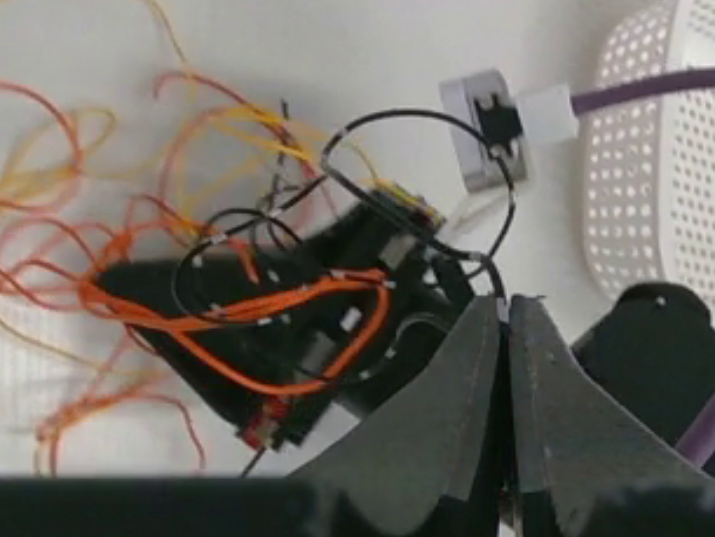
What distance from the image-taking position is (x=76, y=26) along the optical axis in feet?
1.295

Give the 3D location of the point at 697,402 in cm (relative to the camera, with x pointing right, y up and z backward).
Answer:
(9.9, -4.0, -26.1)

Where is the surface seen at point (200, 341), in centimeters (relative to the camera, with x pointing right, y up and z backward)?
(-6.0, -2.7, -35.6)

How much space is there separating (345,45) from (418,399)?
38.8 centimetres

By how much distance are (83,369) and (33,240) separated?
0.056 meters

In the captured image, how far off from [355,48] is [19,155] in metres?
0.170

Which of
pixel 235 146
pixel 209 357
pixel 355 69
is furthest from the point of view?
pixel 355 69

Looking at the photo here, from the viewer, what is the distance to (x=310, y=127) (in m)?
0.454

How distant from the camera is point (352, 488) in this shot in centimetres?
7.6

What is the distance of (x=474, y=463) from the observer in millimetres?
81

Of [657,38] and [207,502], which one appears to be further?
[657,38]

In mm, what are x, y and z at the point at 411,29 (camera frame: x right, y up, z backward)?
(25, 129, -489)

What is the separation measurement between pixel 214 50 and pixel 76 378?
0.156 meters

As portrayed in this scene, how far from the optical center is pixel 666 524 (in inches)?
1.18

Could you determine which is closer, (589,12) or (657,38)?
(657,38)

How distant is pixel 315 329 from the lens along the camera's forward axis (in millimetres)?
335

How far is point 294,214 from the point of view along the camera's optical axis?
1.468 feet

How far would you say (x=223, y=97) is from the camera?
429mm

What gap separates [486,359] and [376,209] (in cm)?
21.6

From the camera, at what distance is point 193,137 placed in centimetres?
42.2

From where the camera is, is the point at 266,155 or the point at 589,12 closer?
the point at 266,155

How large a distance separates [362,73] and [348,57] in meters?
0.011

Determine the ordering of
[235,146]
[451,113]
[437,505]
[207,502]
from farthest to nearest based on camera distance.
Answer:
1. [235,146]
2. [451,113]
3. [437,505]
4. [207,502]
